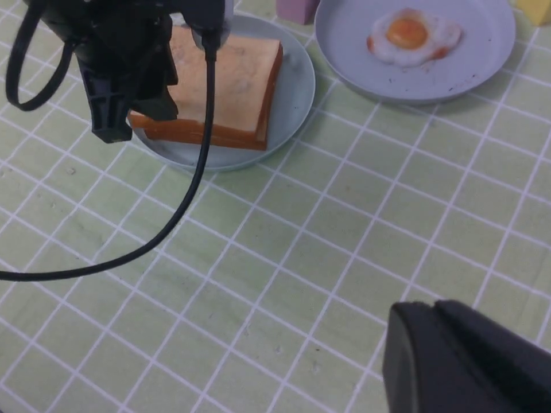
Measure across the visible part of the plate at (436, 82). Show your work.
Actual size ≈ 17.2 cm
Edge pixels: (322, 52), (511, 52)
Size in pixels = 511 − 322 = 189 px
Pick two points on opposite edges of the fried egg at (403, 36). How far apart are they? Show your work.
Actual size ≈ 7.9 cm
Edge pixels: (372, 27), (450, 51)
Size in pixels = √((450 − 372)² + (51 − 27)²) = 82 px
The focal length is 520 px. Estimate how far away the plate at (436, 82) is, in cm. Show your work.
Distance = focal length × actual size ÷ size in pixels = 520 × 17.2 ÷ 189 = 47.3 cm
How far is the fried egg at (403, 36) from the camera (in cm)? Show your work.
Distance = focal length × actual size ÷ size in pixels = 520 × 7.9 ÷ 82 = 50.1 cm
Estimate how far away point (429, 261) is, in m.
0.42
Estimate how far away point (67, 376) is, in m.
0.42
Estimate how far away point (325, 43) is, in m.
0.53
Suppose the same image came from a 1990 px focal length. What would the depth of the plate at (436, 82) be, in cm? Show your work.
Distance = focal length × actual size ÷ size in pixels = 1990 × 17.2 ÷ 189 = 181.1 cm
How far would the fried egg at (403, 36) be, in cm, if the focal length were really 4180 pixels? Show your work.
Distance = focal length × actual size ÷ size in pixels = 4180 × 7.9 ÷ 82 = 402.7 cm
